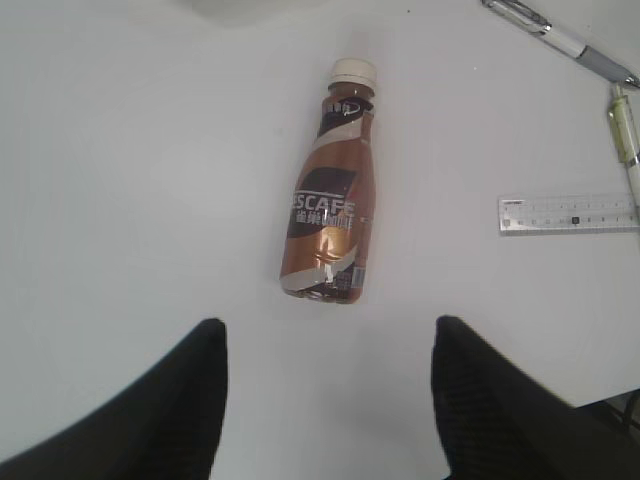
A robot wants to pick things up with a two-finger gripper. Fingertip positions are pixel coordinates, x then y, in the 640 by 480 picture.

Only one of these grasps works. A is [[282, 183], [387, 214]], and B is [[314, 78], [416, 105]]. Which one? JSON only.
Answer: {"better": "A", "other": "off_balance"}

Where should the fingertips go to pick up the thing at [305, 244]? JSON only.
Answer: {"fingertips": [[284, 171], [391, 189]]}

